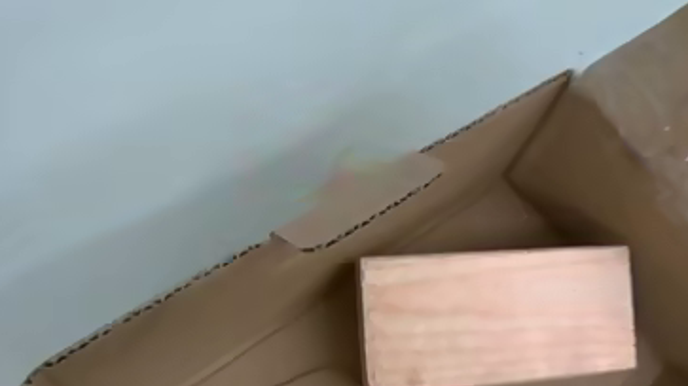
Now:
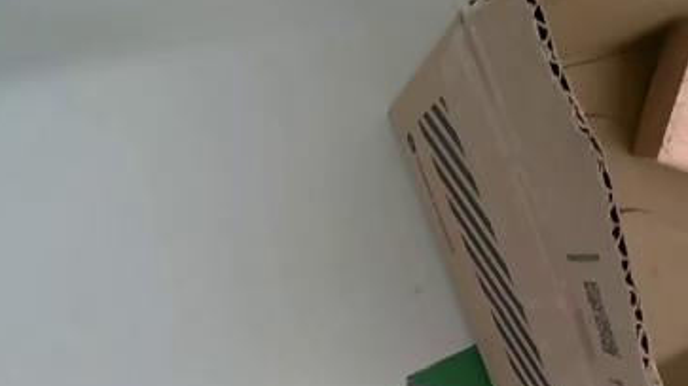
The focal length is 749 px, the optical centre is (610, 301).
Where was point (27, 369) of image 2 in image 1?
out of view
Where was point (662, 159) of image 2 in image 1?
out of view
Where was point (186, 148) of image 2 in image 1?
out of view
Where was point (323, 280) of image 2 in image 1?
out of view
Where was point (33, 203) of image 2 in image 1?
out of view
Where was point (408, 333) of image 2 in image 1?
out of view
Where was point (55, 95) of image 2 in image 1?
out of view
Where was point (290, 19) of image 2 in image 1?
out of view
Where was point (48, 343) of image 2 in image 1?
out of view
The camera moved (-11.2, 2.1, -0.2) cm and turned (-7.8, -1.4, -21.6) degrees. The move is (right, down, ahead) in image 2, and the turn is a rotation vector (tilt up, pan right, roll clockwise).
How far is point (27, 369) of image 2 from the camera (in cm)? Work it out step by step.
In image 1: out of view, so can't triangulate
Estimated depth: about 24.3 cm
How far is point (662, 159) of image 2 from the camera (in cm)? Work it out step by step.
In image 1: out of view, so can't triangulate
Estimated depth: about 31.5 cm
